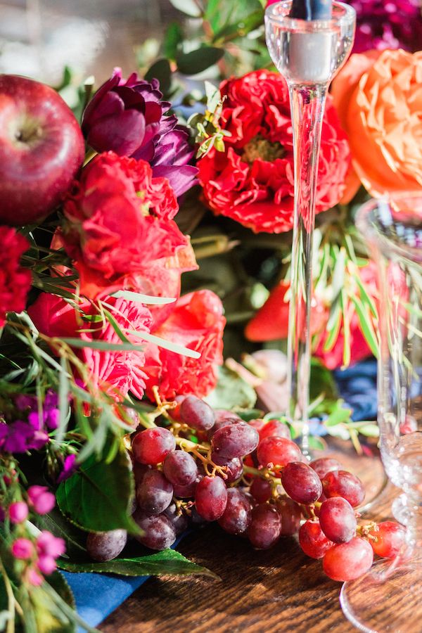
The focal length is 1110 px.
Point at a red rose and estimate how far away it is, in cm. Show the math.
Location: (266, 156)
Endpoints: (261, 70), (272, 232)
Span in pixels = √((272 - 261)² + (232 - 70)²) = 162 px
True span ≈ 8.8 cm
Distance = focal length · true span / span in pixels = 1110 · 8.8 / 162 = 60.3 cm
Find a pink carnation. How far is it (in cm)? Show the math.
Location: (100, 361)
Endpoints: (41, 295), (145, 375)
Span in pixels = √((145 - 41)² + (375 - 295)²) = 131 px
True span ≈ 6.0 cm
Distance = focal length · true span / span in pixels = 1110 · 6.0 / 131 = 50.8 cm
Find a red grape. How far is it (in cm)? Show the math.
Location: (348, 560)
Endpoints: (324, 571), (371, 548)
Span in pixels = √((371 - 324)² + (571 - 548)²) = 52 px
True span ≈ 2.4 cm
Distance = focal length · true span / span in pixels = 1110 · 2.4 / 52 = 51.2 cm
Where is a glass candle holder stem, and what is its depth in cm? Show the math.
Location: (302, 245)
Endpoints: (304, 454), (307, 85)
Span in pixels = √((307 - 304)² + (454 - 85)²) = 369 px
True span ≈ 18.7 cm
Distance = focal length · true span / span in pixels = 1110 · 18.7 / 369 = 56.3 cm
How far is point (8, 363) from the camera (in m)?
0.513
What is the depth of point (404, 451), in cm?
52.6
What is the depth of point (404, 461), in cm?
52.7
